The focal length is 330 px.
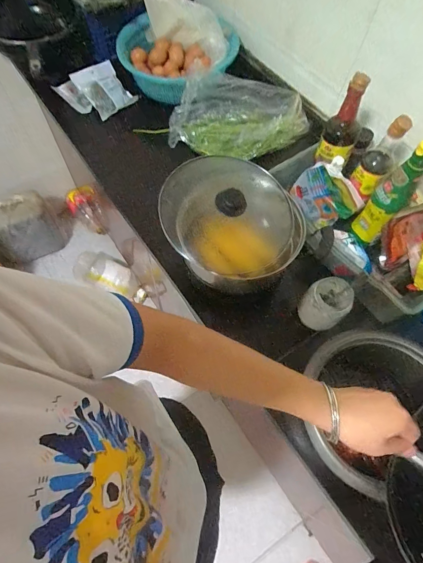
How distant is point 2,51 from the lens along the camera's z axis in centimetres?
107.6

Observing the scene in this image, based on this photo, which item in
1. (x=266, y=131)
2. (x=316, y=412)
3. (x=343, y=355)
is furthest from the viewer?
(x=266, y=131)

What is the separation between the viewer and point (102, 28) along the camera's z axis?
106.8 centimetres

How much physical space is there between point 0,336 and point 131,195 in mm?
995

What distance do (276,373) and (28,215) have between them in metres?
1.478

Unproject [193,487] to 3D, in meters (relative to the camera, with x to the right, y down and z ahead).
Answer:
(-0.028, 0.309, 0.472)

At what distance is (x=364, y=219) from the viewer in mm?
753

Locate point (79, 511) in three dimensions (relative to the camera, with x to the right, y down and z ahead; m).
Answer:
(-0.092, 0.161, 0.215)

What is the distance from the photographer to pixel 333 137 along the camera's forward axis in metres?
0.733

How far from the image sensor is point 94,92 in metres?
1.002

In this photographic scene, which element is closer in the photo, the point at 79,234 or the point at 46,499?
the point at 46,499

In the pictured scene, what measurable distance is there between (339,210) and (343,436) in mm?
573

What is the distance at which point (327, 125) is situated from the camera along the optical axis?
72.7cm

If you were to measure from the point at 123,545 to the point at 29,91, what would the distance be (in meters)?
1.461

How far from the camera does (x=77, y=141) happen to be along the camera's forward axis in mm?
1067

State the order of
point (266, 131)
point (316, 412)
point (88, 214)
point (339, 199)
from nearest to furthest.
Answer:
point (316, 412) → point (339, 199) → point (266, 131) → point (88, 214)

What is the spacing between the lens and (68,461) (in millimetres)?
218

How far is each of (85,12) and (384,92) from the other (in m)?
0.888

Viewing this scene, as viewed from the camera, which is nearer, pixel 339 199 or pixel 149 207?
pixel 339 199

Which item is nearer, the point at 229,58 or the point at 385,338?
the point at 385,338

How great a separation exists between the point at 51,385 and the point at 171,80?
0.873m

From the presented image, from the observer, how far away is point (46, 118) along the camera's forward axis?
4.445 ft

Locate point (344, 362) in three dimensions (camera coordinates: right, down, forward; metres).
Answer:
(0.254, 0.158, 0.642)
